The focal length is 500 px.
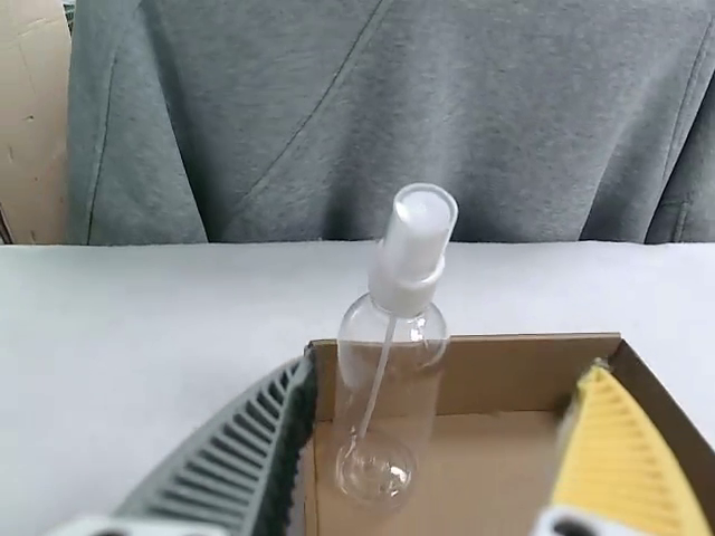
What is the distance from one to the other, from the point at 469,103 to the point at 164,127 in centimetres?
21.4

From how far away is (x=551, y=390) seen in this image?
28.2 centimetres

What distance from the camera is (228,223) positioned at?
0.408 m

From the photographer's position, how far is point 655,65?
343mm

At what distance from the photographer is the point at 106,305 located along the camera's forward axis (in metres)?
0.336

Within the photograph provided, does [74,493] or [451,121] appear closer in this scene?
[74,493]

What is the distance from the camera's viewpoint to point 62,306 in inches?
13.16

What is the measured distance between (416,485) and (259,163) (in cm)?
24.5

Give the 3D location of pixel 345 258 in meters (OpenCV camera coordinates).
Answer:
(-0.011, -0.013, 0.390)

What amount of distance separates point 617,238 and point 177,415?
374mm

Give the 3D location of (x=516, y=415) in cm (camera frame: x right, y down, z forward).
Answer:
(9.0, 8.1, 28.9)

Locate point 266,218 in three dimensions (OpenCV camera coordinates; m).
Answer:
(-0.074, -0.045, 0.401)

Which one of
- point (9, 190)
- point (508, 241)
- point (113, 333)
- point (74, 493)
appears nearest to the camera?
point (74, 493)

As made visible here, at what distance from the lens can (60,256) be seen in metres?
0.383

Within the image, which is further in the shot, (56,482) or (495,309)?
(495,309)

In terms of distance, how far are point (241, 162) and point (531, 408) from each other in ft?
0.847

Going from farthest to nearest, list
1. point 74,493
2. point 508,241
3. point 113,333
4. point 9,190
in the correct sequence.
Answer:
point 9,190 → point 508,241 → point 113,333 → point 74,493

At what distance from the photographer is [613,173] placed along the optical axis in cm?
41.4

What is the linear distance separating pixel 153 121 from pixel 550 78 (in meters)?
0.271

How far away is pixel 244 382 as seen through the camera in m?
0.281

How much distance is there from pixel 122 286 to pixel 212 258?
6.5 centimetres

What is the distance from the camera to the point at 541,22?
327 mm

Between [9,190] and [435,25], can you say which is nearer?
[435,25]
